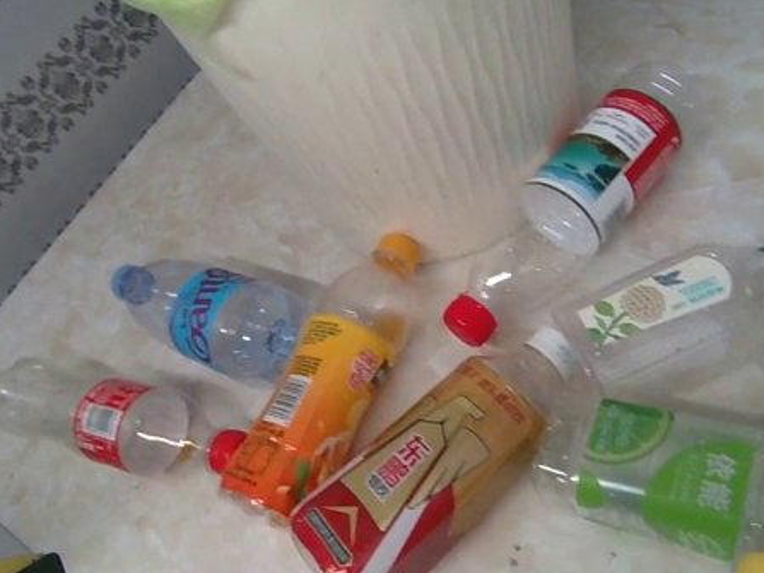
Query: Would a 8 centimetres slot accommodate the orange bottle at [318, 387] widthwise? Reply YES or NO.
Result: YES
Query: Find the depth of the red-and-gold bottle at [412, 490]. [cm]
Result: 33.8 centimetres
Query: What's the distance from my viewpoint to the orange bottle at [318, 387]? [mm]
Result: 401 millimetres
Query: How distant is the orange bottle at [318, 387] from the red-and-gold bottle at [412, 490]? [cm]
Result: 9.5 centimetres
